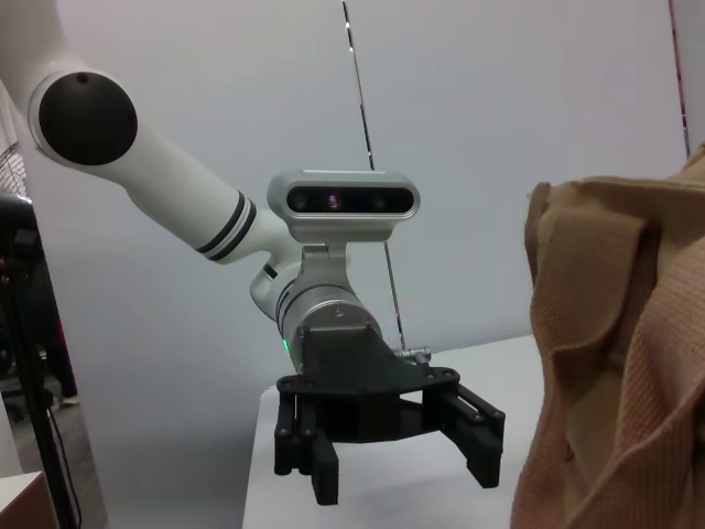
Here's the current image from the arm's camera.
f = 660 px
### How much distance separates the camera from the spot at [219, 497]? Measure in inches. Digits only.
32.8

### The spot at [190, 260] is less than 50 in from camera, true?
Yes

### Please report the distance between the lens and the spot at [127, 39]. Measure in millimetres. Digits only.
763

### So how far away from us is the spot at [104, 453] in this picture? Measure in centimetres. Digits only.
80.6

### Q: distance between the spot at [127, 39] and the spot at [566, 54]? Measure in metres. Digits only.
0.527

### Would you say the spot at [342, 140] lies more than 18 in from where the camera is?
Yes

